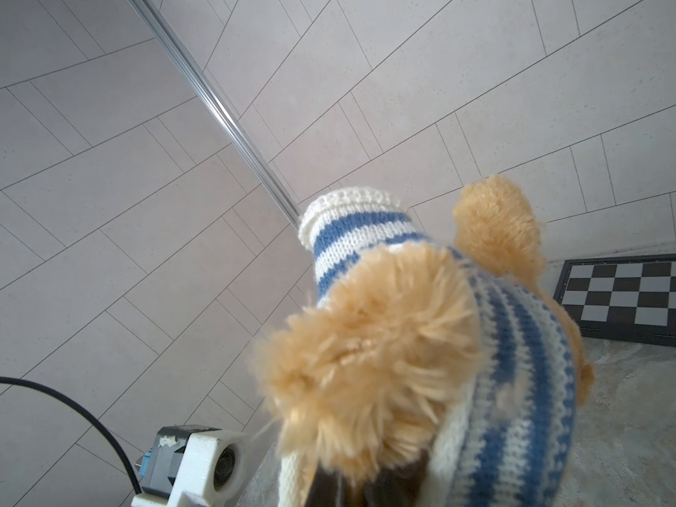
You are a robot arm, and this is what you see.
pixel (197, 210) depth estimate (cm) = 72
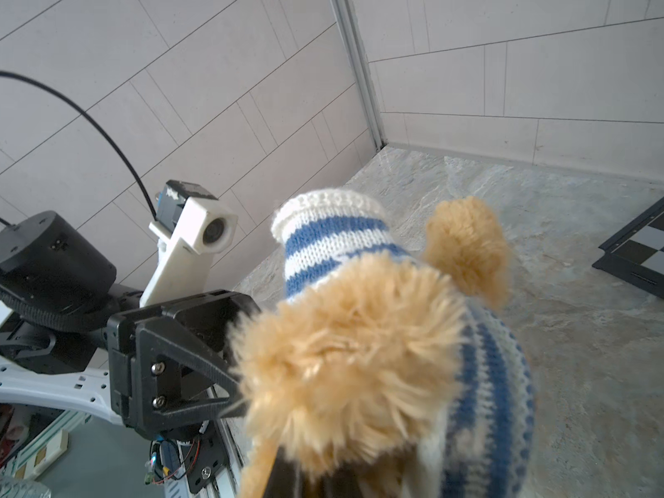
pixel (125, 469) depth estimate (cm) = 47
